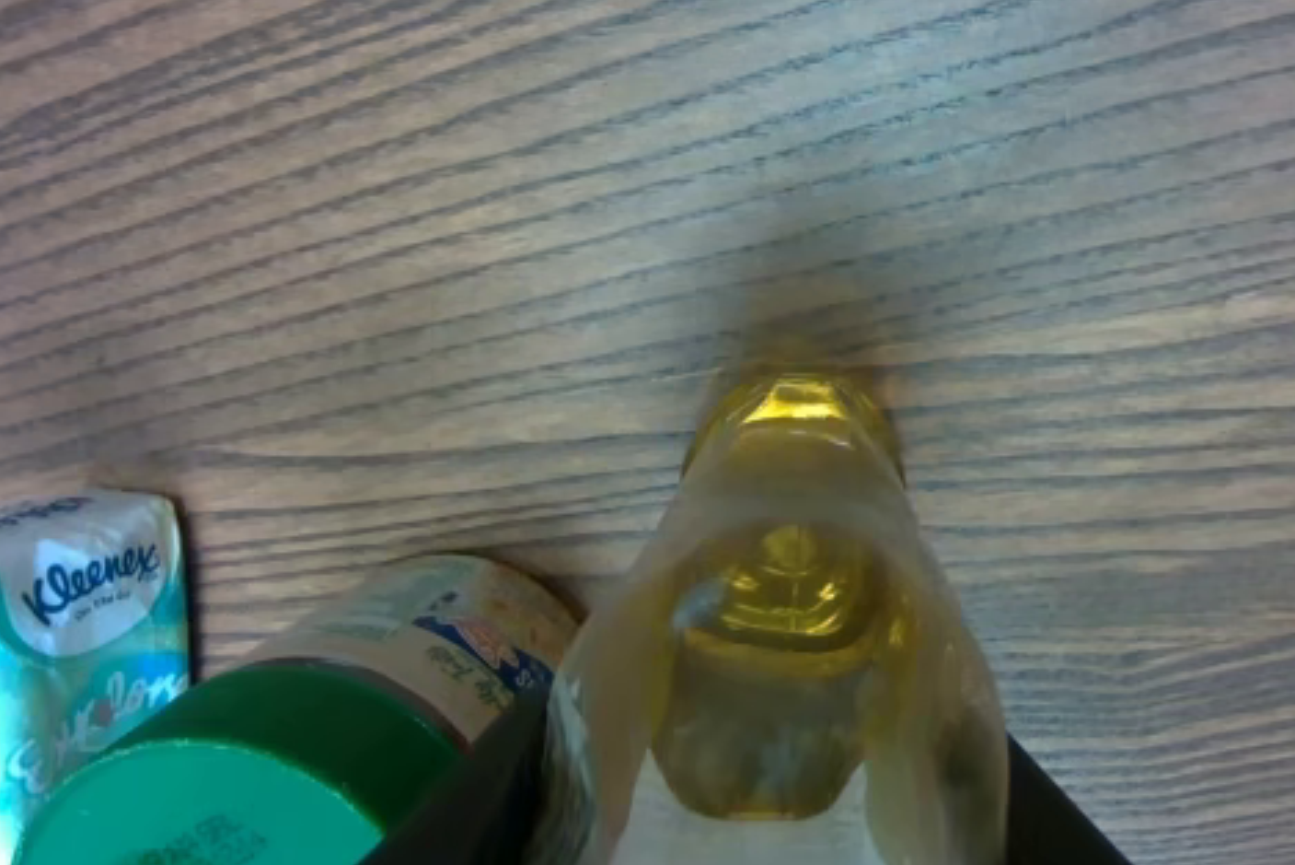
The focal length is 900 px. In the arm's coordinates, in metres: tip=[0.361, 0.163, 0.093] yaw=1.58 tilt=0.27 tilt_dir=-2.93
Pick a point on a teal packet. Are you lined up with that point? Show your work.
Teal packet: pixel (45, 606)
Going straight down, the gripper lands at: (803, 501)
Offset right in the picture ≈ -0.143 m
Offset up in the picture ≈ -0.015 m
Picture right, in the arm's axes = (cos(yaw), sin(yaw)) = (cos(1.58), sin(1.58)) = (-0.009, 1.000)
Picture up, in the arm's axes = (-sin(yaw), cos(yaw)) = (-1.000, -0.009)
Move = offset right × picture right + offset up × picture up = -0.143 × (-0.009, 1.000) + (-0.015) × (-1.000, -0.009) = (0.016, -0.143) m
New position = tip + move = (0.361, 0.163) + (0.016, -0.143) = (0.377, 0.020) m
Distance to move = √(0.016² + (-0.143)²) = 0.144 m
Lined up (within 0.02 m)? 0.144 ≥ 0.02, so no
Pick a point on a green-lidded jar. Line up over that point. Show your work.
Green-lidded jar: pixel (216, 819)
Going straight down, the gripper lands at: (803, 501)
Offset right in the picture ≈ -0.077 m
Offset up in the picture ≈ -0.025 m
Picture right, in the arm's axes = (cos(yaw), sin(yaw)) = (cos(1.58), sin(1.58)) = (-0.009, 1.000)
Picture up, in the arm's axes = (-sin(yaw), cos(yaw)) = (-1.000, -0.009)
Move = offset right × picture right + offset up × picture up = -0.077 × (-0.009, 1.000) + (-0.025) × (-1.000, -0.009) = (0.026, -0.077) m
New position = tip + move = (0.361, 0.163) + (0.026, -0.077) = (0.387, 0.086) m
Distance to move = √(0.026² + (-0.077)²) = 0.081 m
Lined up before moving (within 0.02 m)? 0.081 ≥ 0.02, so no
